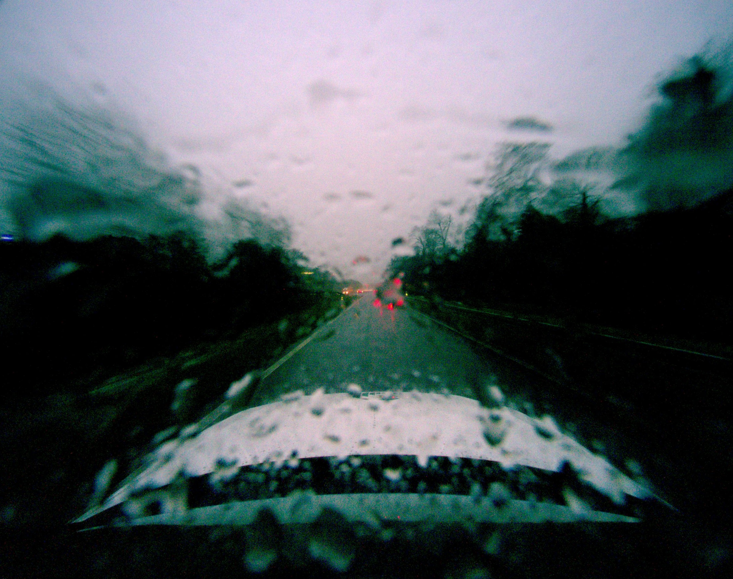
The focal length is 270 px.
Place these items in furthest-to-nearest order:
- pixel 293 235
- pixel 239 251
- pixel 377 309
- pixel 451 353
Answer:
pixel 377 309, pixel 293 235, pixel 239 251, pixel 451 353

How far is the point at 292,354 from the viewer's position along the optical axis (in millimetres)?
6581

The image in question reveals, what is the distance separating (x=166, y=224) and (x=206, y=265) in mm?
2075

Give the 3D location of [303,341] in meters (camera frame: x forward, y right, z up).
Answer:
(8.09, -2.03, -1.57)

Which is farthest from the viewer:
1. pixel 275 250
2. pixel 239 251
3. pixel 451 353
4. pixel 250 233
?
pixel 275 250

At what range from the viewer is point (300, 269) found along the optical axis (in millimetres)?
23347

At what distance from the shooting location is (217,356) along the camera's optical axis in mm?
6577

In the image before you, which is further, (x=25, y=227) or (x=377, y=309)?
(x=377, y=309)

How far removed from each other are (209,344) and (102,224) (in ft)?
16.5

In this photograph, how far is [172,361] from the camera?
6.39 meters

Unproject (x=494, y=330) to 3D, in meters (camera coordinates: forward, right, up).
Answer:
(8.81, 3.95, -1.37)

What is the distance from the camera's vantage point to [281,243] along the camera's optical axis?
21.7m

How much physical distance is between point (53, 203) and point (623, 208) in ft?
71.2

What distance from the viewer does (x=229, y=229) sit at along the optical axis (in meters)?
15.3

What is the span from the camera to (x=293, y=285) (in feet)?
74.8

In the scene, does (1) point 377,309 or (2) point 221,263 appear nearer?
(2) point 221,263

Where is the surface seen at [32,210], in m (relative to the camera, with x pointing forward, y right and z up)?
(7.40, -9.13, 2.05)

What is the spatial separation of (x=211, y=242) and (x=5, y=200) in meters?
5.56

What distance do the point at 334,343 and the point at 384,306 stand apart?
19.8m

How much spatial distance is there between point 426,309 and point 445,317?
538 centimetres

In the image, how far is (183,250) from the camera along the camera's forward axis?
11.1 metres

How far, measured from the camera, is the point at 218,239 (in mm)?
14127
